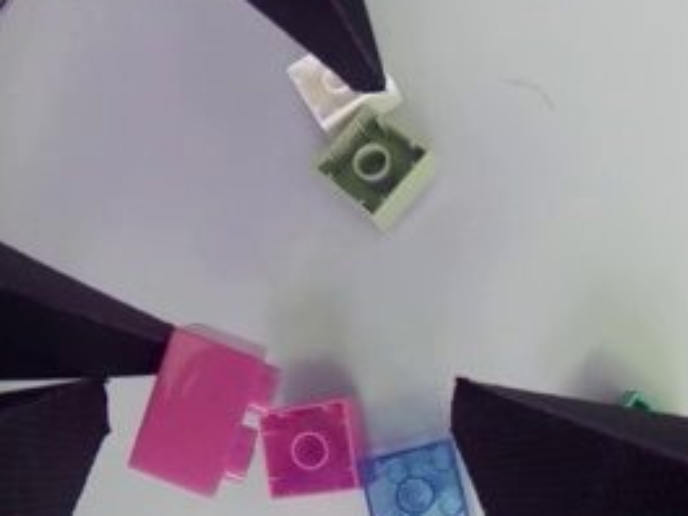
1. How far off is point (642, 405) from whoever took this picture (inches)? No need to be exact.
6 inches, roughly.
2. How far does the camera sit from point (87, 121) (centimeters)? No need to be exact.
28 centimeters.
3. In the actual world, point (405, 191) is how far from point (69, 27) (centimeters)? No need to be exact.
That's roughly 24 centimeters.
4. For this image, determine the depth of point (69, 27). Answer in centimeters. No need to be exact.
Its depth is about 31 centimeters.
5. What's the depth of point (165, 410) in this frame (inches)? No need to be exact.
Its depth is about 4 inches.
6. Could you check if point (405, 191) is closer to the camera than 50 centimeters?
yes
